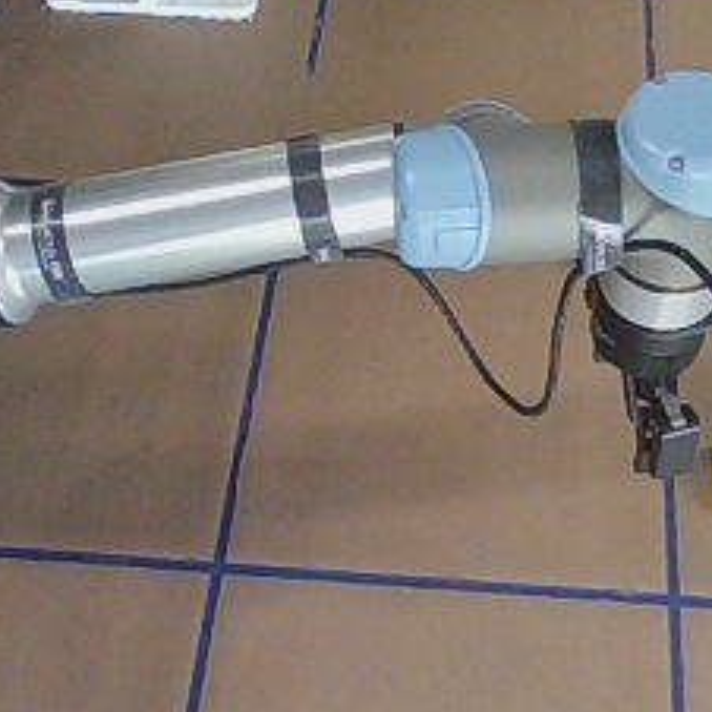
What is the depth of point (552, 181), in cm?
59.7
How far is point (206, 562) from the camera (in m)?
1.025
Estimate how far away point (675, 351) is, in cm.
71.5
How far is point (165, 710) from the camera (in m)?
0.954
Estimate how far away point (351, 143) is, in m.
0.730
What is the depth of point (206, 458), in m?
1.080
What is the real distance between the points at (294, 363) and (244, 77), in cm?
38.7
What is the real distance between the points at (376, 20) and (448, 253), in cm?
84.5
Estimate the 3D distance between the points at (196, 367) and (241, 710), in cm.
32.6
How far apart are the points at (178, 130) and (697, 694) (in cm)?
79.2
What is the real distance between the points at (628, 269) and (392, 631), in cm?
47.8
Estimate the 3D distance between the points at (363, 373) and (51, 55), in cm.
57.2
